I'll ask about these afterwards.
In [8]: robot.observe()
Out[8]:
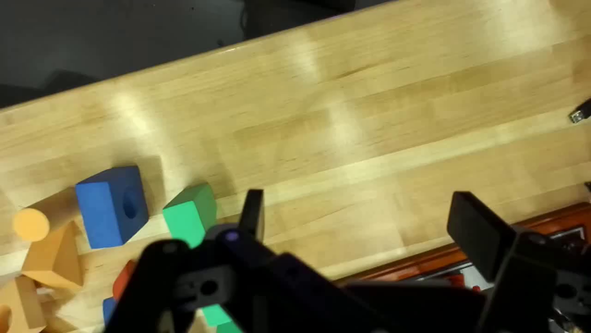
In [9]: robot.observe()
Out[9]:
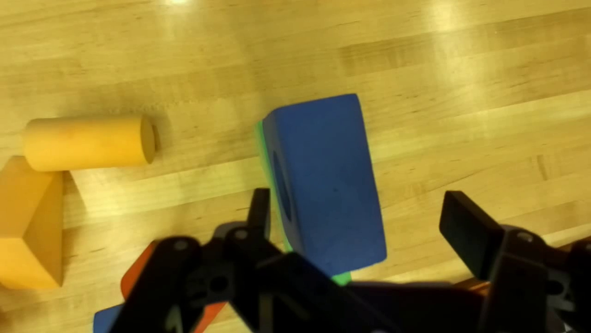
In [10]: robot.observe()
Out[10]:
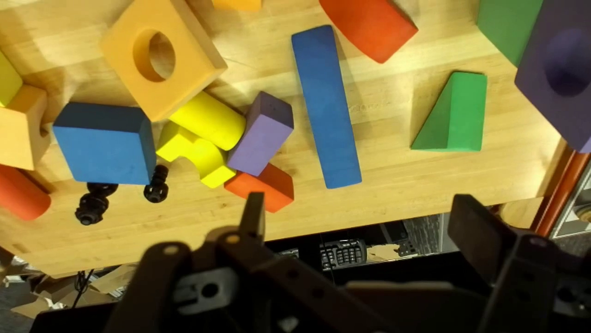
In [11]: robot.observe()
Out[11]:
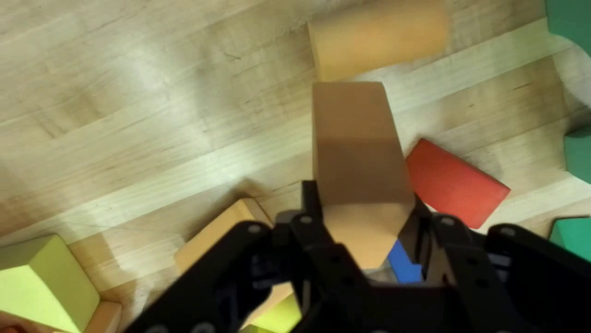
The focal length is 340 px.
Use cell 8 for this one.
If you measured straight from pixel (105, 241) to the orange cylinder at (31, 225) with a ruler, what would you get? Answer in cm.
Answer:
about 7.8 centimeters
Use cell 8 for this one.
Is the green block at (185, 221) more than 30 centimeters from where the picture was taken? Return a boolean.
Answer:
true
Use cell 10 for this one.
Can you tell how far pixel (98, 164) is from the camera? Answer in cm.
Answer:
about 33.6 centimeters
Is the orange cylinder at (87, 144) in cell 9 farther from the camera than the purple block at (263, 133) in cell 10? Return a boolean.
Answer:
false
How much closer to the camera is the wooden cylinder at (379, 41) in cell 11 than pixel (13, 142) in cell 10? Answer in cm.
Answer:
11.6 centimeters
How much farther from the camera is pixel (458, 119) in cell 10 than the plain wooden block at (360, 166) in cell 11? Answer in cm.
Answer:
18.3 centimeters
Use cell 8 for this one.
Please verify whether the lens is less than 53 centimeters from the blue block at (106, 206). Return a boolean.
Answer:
true
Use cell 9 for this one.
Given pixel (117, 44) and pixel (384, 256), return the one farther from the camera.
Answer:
pixel (117, 44)
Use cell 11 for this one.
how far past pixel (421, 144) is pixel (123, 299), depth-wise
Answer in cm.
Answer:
about 5.0 centimeters
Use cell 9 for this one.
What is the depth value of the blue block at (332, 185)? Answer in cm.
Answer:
about 14.1 centimeters
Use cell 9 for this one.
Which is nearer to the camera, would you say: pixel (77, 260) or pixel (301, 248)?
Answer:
pixel (301, 248)
